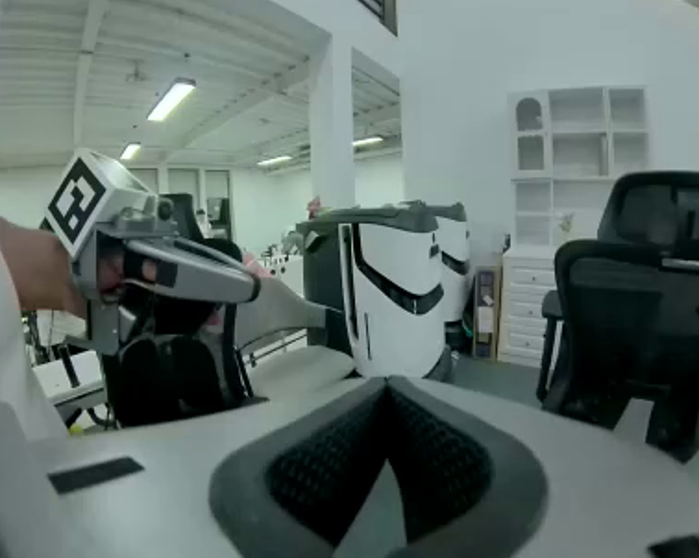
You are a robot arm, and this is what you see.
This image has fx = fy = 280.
[request] Which is closest to the camera between the point at (483, 36) and the point at (178, 109)?
[reply] point at (483, 36)
[request] What's the camera depth reading for the point at (428, 355) in m? Roughly is fine. Leave out the unit.
[reply] 1.4
[request] Tell me the distance from the viewpoint to the point at (383, 329). Answer in m. Roughly is fine. Leave out the unit.
[reply] 1.3
